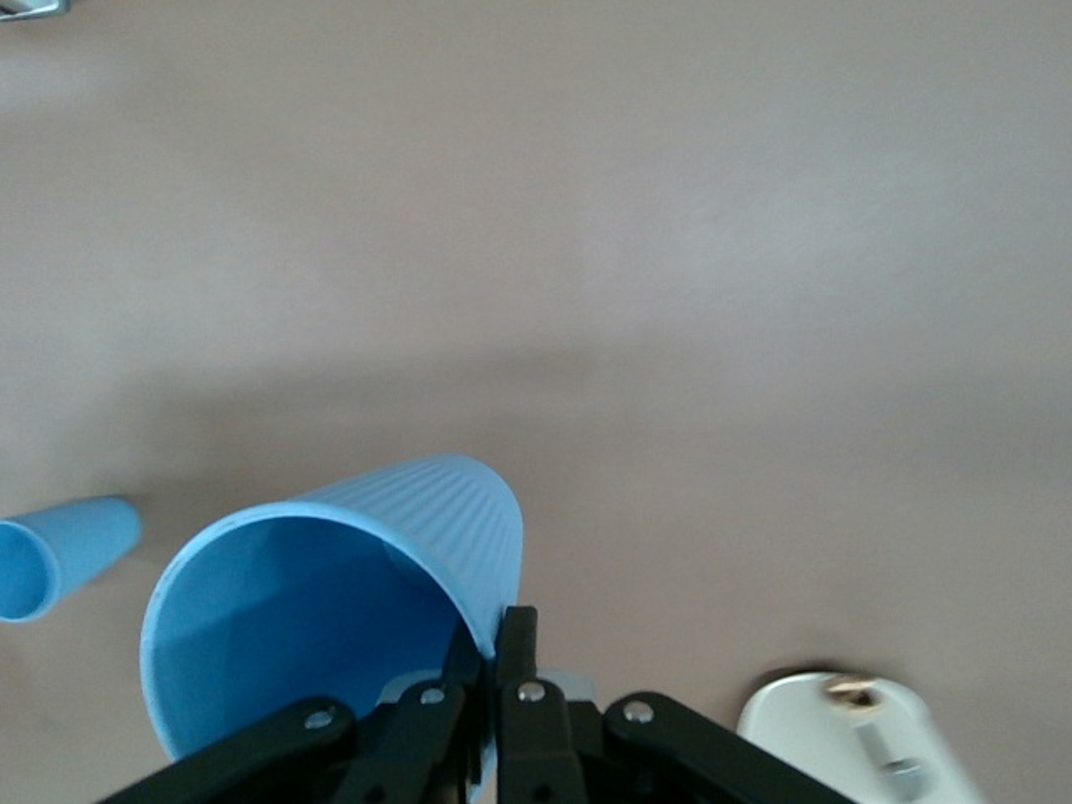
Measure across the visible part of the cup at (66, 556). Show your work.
True size ≈ 7.0 cm
Edge pixels: (54, 506), (75, 589)
Apparent size = √((75 − 54)² + (589 − 506)²) = 86 px
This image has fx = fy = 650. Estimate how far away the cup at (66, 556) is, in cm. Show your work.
Depth = focal length × true size ÷ apparent size = 650 × 7.0 ÷ 86 = 52.9 cm
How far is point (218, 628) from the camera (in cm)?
16.1
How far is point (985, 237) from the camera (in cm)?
45.0
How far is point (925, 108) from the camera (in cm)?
44.3
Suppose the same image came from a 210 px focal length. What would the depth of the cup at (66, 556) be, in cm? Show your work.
Depth = focal length × true size ÷ apparent size = 210 × 7.0 ÷ 86 = 17.1 cm
